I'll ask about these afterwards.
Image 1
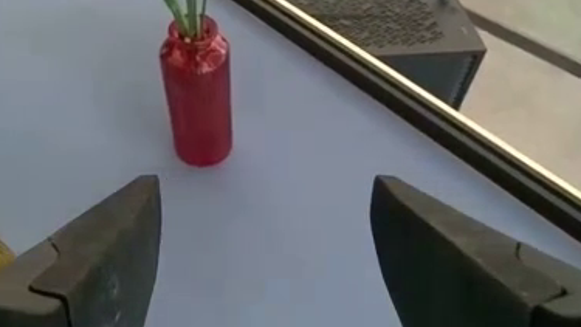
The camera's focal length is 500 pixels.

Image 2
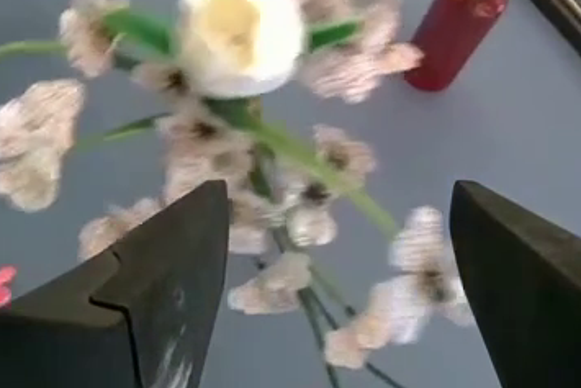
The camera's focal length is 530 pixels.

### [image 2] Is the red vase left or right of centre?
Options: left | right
right

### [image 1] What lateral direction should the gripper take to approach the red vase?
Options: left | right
left

